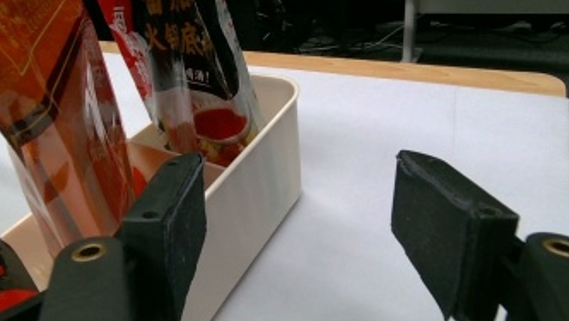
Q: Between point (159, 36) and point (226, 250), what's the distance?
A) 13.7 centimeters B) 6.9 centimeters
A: A
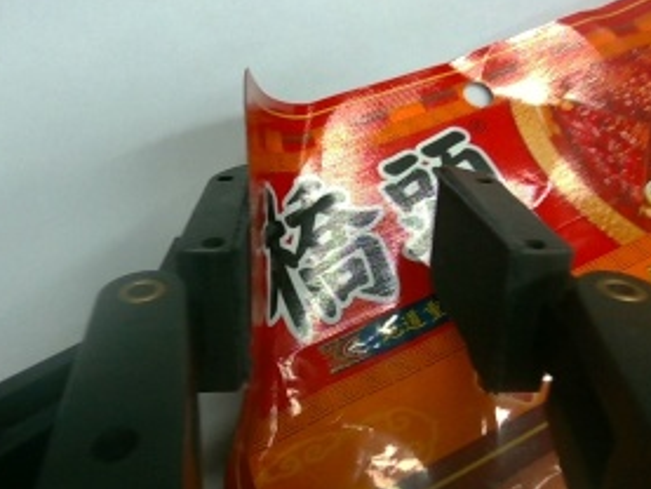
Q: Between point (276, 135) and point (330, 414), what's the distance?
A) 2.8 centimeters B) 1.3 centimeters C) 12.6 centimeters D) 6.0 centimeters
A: D
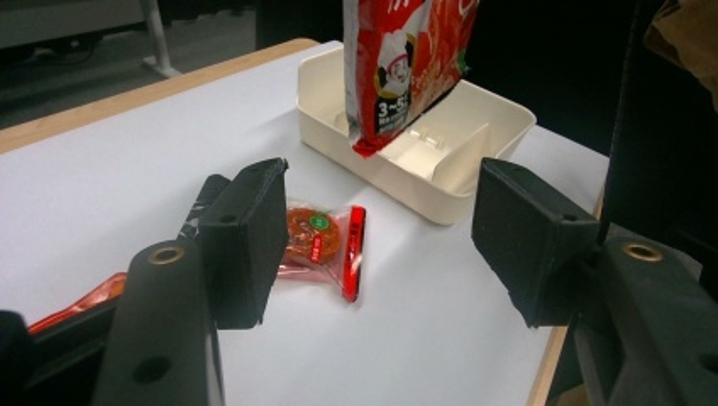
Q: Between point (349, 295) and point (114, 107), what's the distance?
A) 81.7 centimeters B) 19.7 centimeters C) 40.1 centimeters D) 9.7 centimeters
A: C
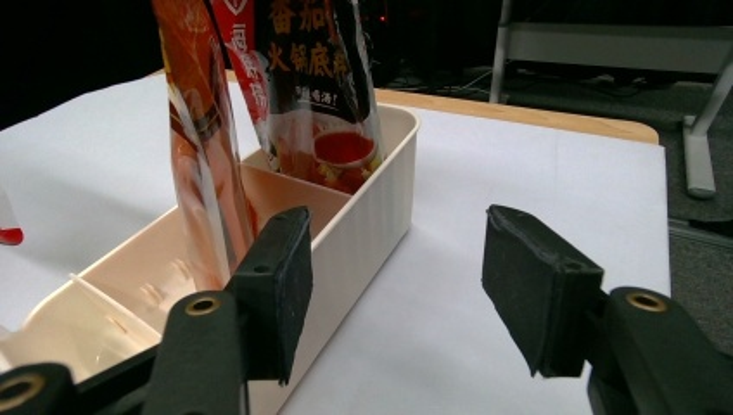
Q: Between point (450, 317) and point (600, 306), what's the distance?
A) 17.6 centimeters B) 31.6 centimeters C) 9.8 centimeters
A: A
